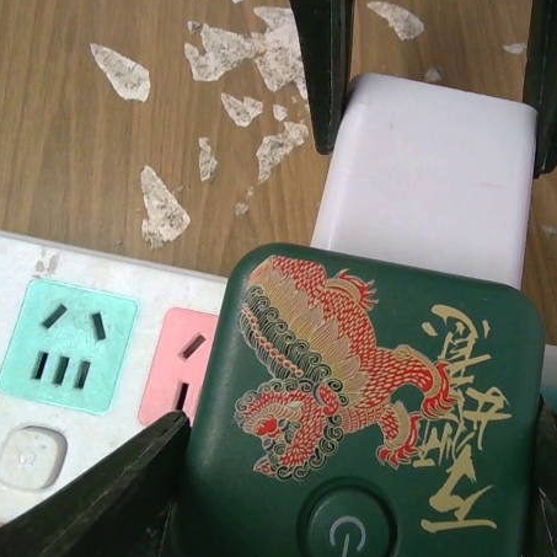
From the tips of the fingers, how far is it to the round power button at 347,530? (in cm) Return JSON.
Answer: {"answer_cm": 2.5}
